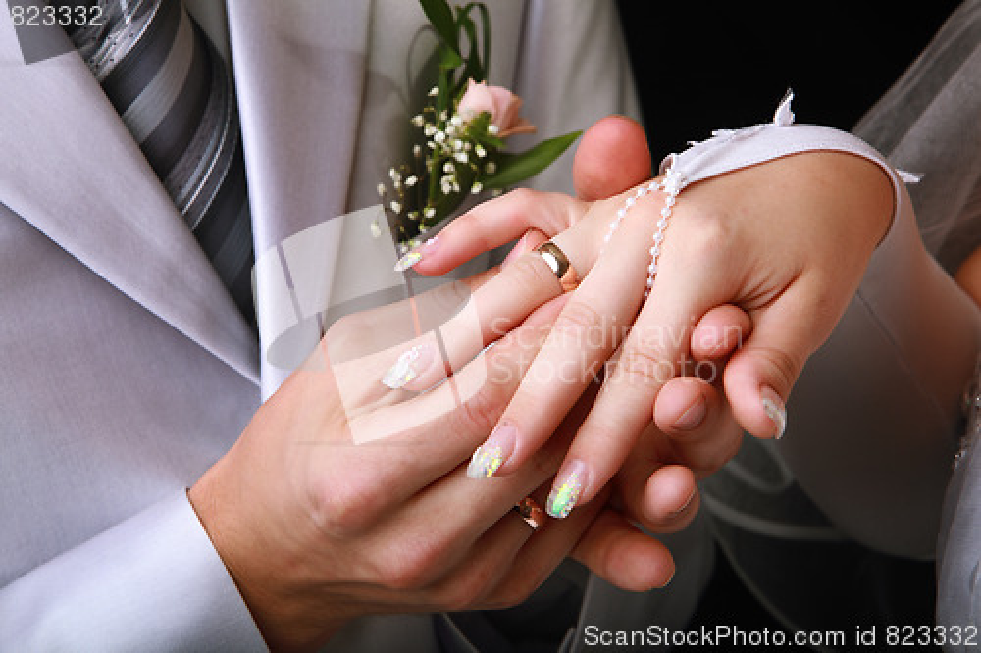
Depth-wise, which is further back, the green leaf at [528, 161] or the beaded chain?
Answer:
the green leaf
Next: overall length of the green leaf at [528, 161]. I need it in centimetres. No need to be exact.
Answer:
4 cm
